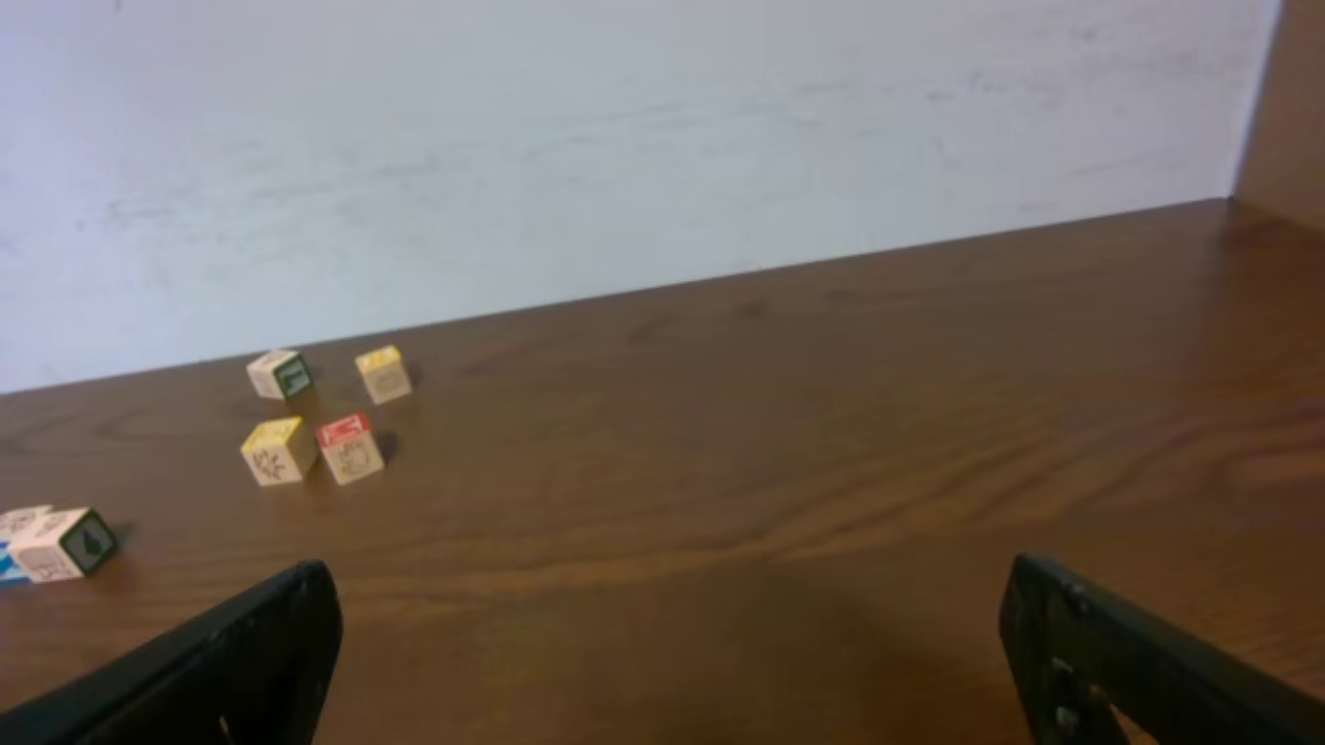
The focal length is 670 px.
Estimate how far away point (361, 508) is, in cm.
39.5
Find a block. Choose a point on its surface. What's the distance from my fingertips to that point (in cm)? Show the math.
Where the fingertips would meet: pixel (654, 616), depth ~ 9.5 cm
Block: pixel (352, 454), depth ~ 41.5 cm
Ahead = object depth - fingertip depth = 41.5 - 9.5 = 32.0 cm
Right of the fingertips ~ -18.8 cm
Down from the fingertips ~ 1.8 cm
Straight-line distance = sqrt(ahead**2 + right**2 + down**2) = sqrt(32.0**2 + (-18.8)**2 + 1.8**2) = 37.2 cm
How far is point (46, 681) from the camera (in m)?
0.314
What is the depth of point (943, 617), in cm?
27.7
